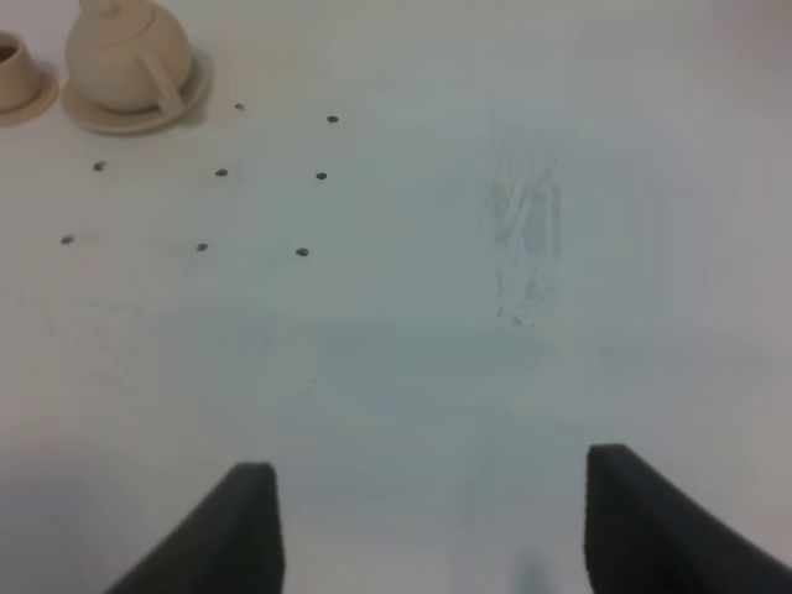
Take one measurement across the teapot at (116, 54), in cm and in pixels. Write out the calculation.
Physical span ≈ 8.5 cm
Endpoints: (66, 51), (192, 60)
Span in the image = √((192 - 66)² + (60 - 51)²) = 126 px
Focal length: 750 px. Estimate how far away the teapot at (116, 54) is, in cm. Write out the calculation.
Depth = focal length × physical span / span in the image = 750 × 8.5 / 126 = 50.6 cm
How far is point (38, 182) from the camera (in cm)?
51.3
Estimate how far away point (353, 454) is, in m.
0.379
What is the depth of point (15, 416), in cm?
40.0
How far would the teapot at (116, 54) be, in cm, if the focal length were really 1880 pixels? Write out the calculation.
Depth = focal length × physical span / span in the image = 1880 × 8.5 / 126 = 126.8 cm
